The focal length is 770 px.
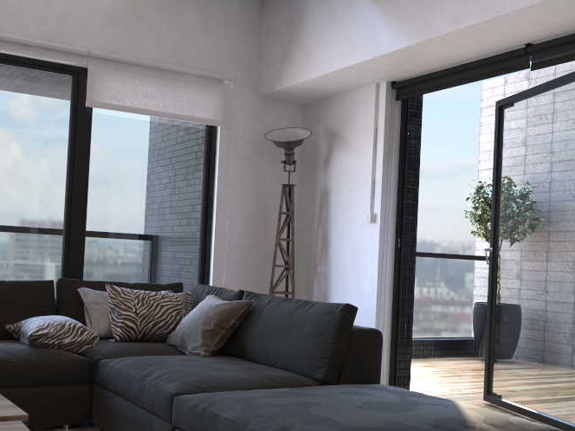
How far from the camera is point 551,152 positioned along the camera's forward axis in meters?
4.63

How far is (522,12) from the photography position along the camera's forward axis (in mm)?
3541

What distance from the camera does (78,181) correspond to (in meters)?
4.96

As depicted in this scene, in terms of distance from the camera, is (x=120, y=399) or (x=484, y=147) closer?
(x=120, y=399)

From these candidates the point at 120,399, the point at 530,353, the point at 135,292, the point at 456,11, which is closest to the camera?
the point at 120,399

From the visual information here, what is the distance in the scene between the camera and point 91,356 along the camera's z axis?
380 cm

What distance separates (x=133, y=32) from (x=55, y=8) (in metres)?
0.51

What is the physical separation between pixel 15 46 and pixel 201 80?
1241 mm

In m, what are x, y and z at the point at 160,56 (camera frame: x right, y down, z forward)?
(-0.86, -1.07, 5.23)

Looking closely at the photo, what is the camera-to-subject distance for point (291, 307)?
3.62 metres

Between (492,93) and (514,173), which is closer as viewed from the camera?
(514,173)

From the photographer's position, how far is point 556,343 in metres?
4.43

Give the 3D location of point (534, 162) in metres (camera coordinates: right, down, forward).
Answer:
(1.54, -0.33, 4.80)

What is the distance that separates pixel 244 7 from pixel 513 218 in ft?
7.90

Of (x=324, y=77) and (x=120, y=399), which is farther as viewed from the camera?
(x=324, y=77)

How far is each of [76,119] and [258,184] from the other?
136cm

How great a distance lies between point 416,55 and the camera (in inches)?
171

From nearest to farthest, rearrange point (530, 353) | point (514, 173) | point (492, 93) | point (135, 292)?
point (135, 292), point (530, 353), point (514, 173), point (492, 93)

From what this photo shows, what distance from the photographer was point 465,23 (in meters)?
3.79

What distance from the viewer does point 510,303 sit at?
4.95 m

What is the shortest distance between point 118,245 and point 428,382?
2.64 m

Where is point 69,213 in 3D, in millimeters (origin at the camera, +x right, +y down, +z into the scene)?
(-1399, -13, 4947)

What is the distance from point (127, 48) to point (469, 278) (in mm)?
4610
